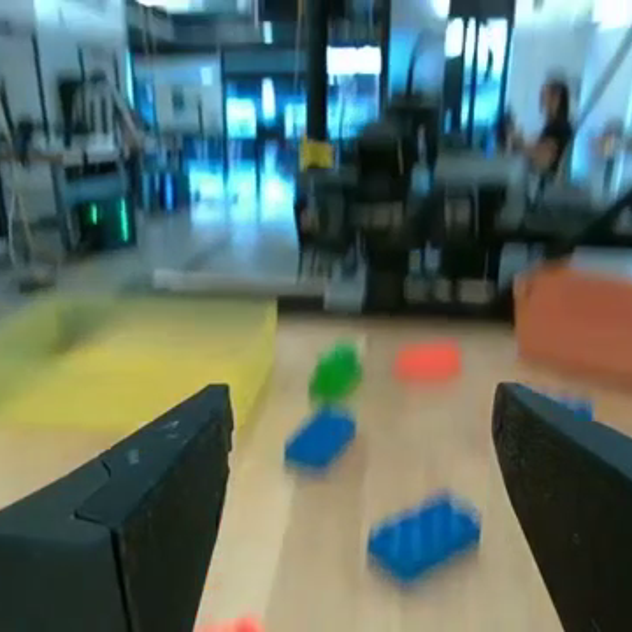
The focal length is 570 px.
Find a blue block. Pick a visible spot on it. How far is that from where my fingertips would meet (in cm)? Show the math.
Where the fingertips would meet: pixel (364, 422), depth ~ 11.0 cm
Blue block: pixel (430, 534), depth ~ 33.1 cm
Ahead = object depth - fingertip depth = 33.1 - 11.0 = 22.1 cm
Right of the fingertips ~ 6.0 cm
Down from the fingertips ~ 10.5 cm
Distance = sqrt(ahead**2 + right**2 + down**2) = sqrt(22.1**2 + 6.0**2 + 10.5**2) = 25.2 cm
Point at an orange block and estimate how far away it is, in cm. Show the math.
Pixel: (430, 360)
Edges: (395, 360), (460, 360)
Size in pixels = 460 - 395 = 65 px
Real size ~ 6.8 cm
Distance from the camera = focal length * real size / size in pixels = 570 * 6.8 / 65 = 59.6 cm
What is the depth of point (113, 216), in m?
4.628
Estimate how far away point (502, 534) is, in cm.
35.7
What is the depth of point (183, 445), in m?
0.080
